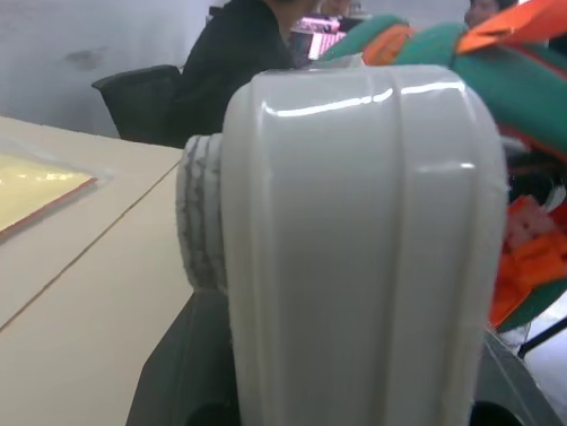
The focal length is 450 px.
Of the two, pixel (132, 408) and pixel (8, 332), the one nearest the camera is pixel (132, 408).
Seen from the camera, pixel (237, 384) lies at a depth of 0.06 m.
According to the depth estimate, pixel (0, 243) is 0.41 m from the camera.
